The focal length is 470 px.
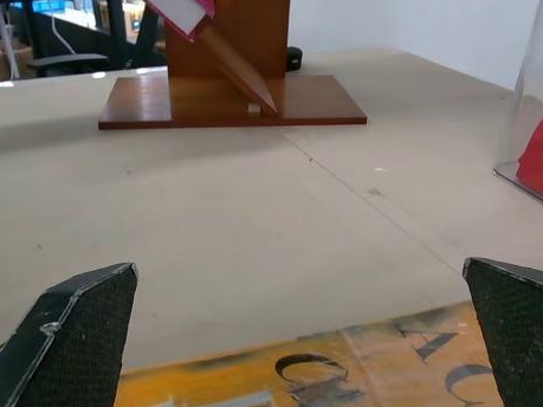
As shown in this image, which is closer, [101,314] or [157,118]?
[101,314]

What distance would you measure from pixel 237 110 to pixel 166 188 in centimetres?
17.8

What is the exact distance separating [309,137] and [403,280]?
234 mm

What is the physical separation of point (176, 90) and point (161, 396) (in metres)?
0.470

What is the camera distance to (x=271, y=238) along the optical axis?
1.113 feet

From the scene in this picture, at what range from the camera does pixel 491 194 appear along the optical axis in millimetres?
408

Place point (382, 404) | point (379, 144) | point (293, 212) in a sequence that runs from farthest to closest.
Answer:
1. point (379, 144)
2. point (293, 212)
3. point (382, 404)

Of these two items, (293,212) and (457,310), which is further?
(293,212)

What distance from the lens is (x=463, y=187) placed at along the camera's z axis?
416mm

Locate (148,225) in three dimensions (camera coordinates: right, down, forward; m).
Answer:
(-0.093, 0.017, 0.348)

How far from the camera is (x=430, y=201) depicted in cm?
39.1

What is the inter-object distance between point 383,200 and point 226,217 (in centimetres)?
13.2

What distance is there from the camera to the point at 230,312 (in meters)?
0.272

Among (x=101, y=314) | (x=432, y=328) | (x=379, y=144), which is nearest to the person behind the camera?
(x=101, y=314)

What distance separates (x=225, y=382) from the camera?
0.202m

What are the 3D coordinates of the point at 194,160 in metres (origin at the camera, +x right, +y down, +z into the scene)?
(-0.075, -0.041, 0.448)

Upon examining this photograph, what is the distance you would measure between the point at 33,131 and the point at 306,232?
0.343 metres

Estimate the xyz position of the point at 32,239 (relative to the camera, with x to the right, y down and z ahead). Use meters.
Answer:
(-0.174, 0.026, 0.329)

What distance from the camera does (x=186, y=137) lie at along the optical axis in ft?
1.618

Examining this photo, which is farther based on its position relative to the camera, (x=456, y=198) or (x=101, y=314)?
(x=456, y=198)

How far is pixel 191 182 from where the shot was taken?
409 mm

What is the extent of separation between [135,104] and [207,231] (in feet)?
0.932

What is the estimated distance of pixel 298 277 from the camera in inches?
11.90
